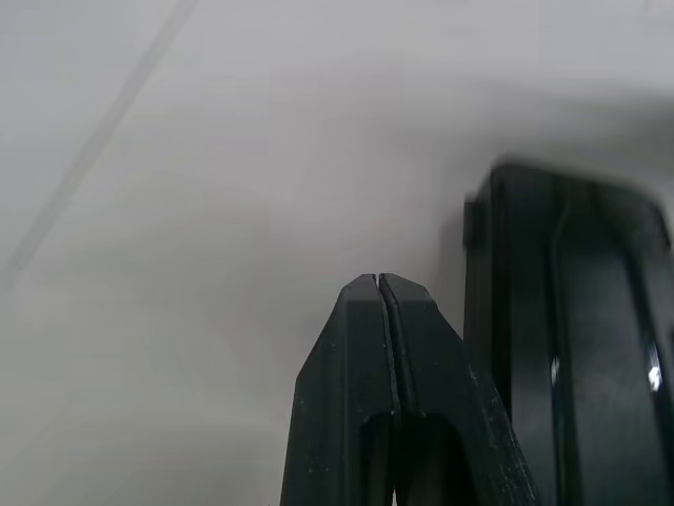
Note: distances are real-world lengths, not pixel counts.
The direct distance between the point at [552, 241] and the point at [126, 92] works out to 22.4 cm.
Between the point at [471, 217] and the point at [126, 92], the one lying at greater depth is the point at [126, 92].
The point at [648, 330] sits 15.4 cm from the camera.
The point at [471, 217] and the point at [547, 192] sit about 3.3 cm from each other.
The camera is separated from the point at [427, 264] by 18.1 cm.
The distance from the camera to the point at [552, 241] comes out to 16.8 cm.
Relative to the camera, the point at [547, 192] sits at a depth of 17.9 cm.
